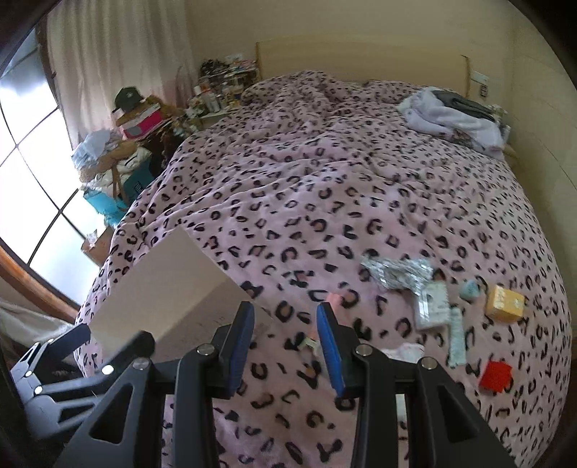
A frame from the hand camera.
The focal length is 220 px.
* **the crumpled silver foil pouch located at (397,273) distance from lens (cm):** 32.9
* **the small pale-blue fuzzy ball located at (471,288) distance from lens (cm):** 29.6
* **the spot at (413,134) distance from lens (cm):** 69.8
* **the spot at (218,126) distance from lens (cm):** 93.5
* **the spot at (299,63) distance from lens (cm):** 120.7
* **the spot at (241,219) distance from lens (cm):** 51.0
